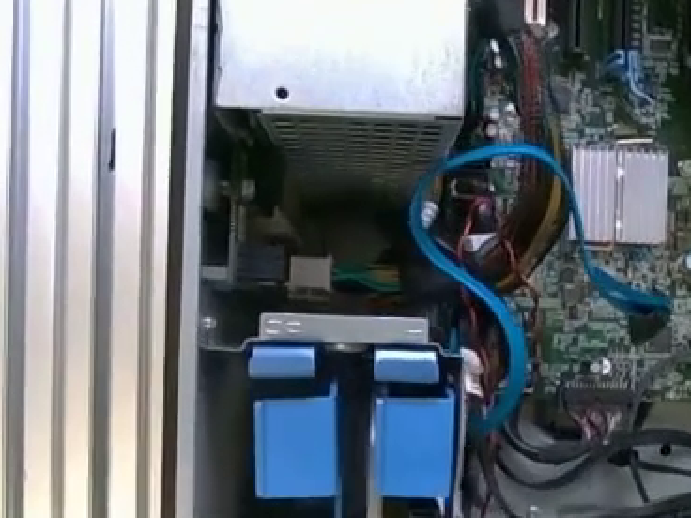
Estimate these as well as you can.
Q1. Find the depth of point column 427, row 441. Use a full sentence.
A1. The distance between the lens and point column 427, row 441 is 0.189 meters.

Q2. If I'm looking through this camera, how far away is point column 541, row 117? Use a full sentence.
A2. The z-distance from the camera to point column 541, row 117 is 0.263 meters.

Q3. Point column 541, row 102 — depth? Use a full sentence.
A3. Relative to the camera, point column 541, row 102 sits at a depth of 0.264 meters.

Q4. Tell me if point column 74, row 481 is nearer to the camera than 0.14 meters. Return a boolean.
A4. false

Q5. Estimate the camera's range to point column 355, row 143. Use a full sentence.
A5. In this image, the depth of point column 355, row 143 is roughly 0.218 meters.

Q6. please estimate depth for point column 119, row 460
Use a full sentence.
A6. From the lens, point column 119, row 460 is about 0.344 meters away.

